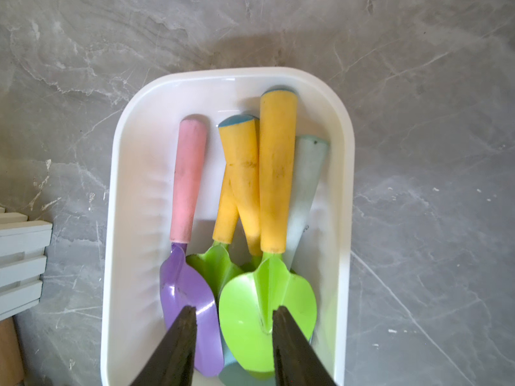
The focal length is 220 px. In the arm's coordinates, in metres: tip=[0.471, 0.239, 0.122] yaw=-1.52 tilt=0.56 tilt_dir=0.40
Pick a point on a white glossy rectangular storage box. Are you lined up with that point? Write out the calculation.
White glossy rectangular storage box: at (216, 94)
Going straight down, the gripper lands at: (247, 277)
Offset right in the picture ≈ -0.025 m
Offset up in the picture ≈ 0.124 m
Picture right, in the arm's axes = (cos(yaw), sin(yaw)) = (cos(-1.52), sin(-1.52)) = (0.051, -0.999)
Picture up, in the arm's axes = (-sin(yaw), cos(yaw)) = (0.999, 0.051)
Move = offset right * picture right + offset up * picture up = -0.025 * (0.051, -0.999) + 0.124 * (0.999, 0.051) = (0.123, 0.031) m
New position = tip + move = (0.471, 0.239) + (0.123, 0.031) = (0.594, 0.270) m
Distance to move = sqrt(0.123^2 + 0.031^2) = 0.127 m
Lined up (within 0.02 m)? 0.127 >= 0.02, so no
